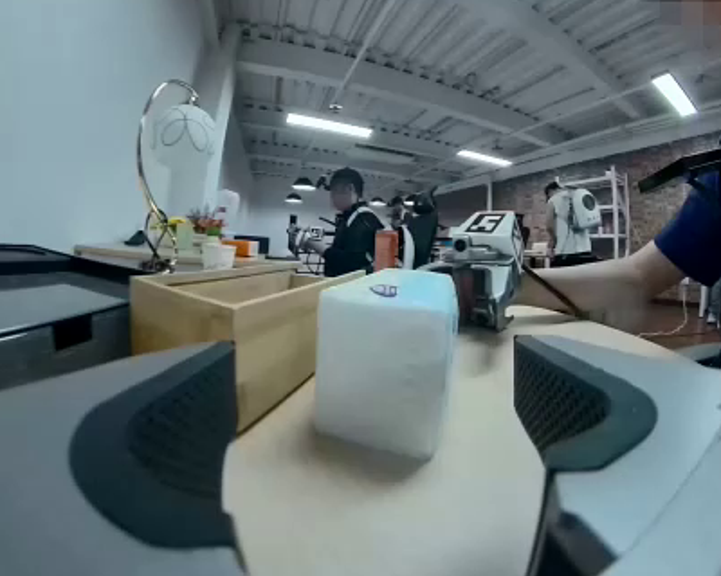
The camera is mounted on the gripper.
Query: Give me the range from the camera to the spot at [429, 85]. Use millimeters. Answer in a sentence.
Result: Measured from the camera, the spot at [429, 85] is 2651 mm away.
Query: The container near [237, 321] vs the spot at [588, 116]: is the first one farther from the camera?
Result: no
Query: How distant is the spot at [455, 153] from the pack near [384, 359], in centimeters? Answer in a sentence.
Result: Going straight from the pack near [384, 359] to the spot at [455, 153] covers 488.4 cm.
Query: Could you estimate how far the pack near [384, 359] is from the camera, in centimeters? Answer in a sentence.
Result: The distance from the camera to the pack near [384, 359] is 14.7 cm.
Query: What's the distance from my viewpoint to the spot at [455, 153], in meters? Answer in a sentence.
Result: Measured from the camera, the spot at [455, 153] is 4.126 m away.
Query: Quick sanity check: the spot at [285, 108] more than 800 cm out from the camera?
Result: no
